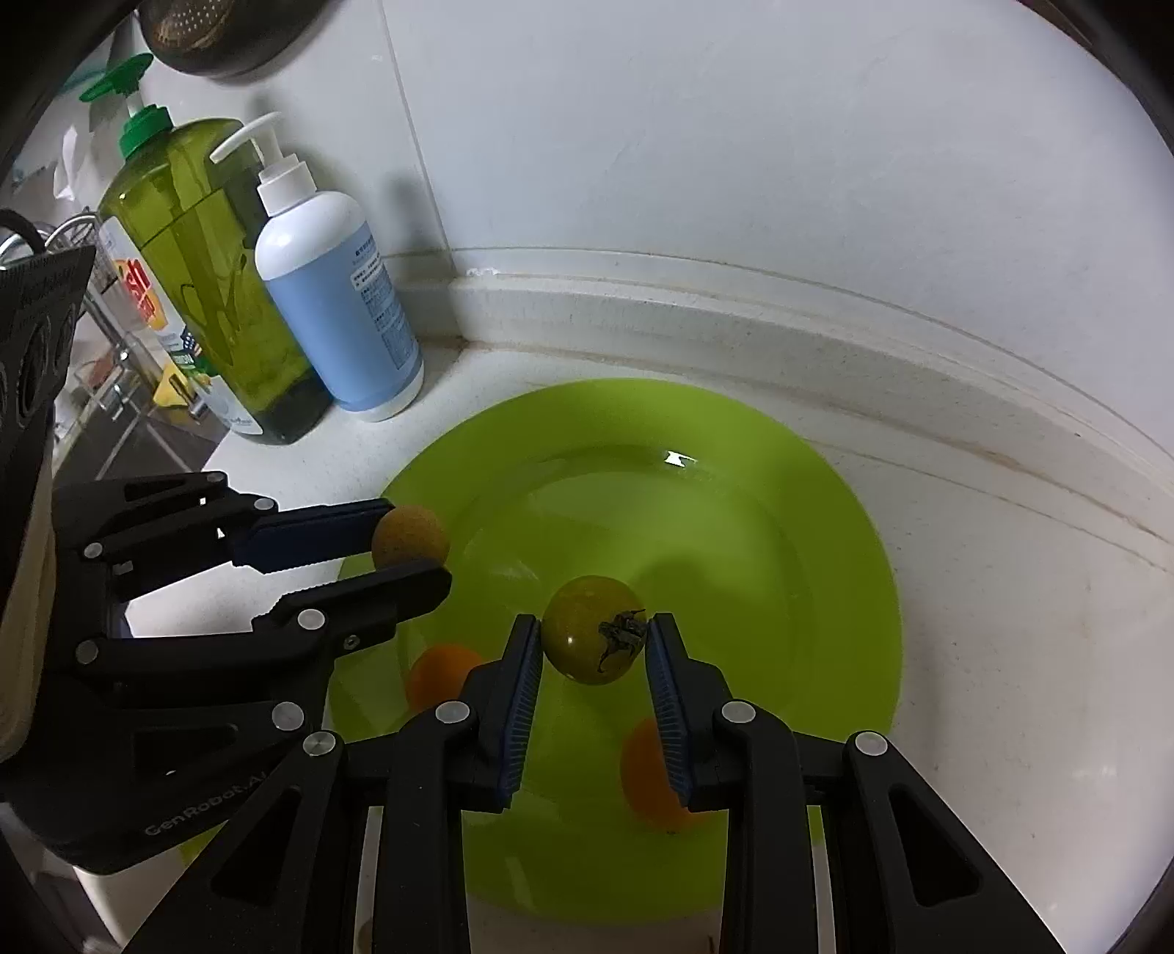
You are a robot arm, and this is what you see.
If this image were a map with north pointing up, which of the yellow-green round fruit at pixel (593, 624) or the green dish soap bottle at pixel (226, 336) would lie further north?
the green dish soap bottle
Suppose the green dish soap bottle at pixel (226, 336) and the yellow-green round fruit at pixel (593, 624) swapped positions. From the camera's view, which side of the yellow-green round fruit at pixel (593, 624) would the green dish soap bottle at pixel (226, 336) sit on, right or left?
right
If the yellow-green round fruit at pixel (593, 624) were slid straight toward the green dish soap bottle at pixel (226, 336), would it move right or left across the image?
left
